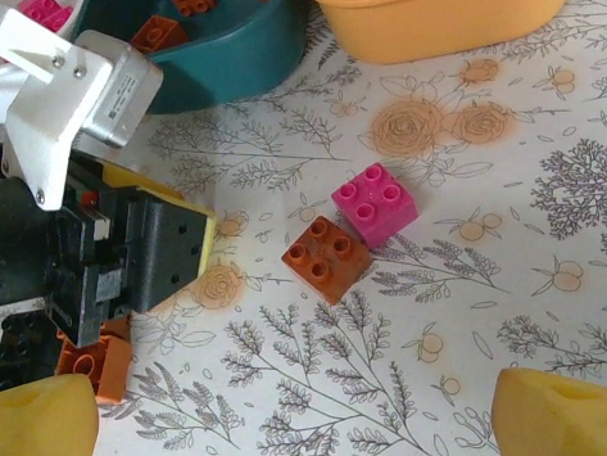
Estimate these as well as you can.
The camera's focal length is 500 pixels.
Distance, the pink lego @ (375,206) to the point at (478,25) (mm)? 124 millimetres.
i need the depth for the pink lego @ (375,206)
[mm] 255 millimetres.
how far between the loose orange-red lego @ (326,260) and the dark teal tray @ (248,58)
[mm] 141 millimetres.
How far does the loose orange-red lego @ (326,260) lie from the point of view of this shot (mm)? 249 millimetres.
Would you say the point at (240,396) is behind the dark teal tray @ (248,58), depth-wise, from the camera's view? Reply YES or NO. NO.
Estimate how far from the lens the point at (439,3) is. [mm] 263 millimetres.
From where this photo was taken, how far away is the point at (552,423) (mm)? 77 millimetres.
How far into the scene is the point at (431,213), counting from the camera (mm)? 265 millimetres.
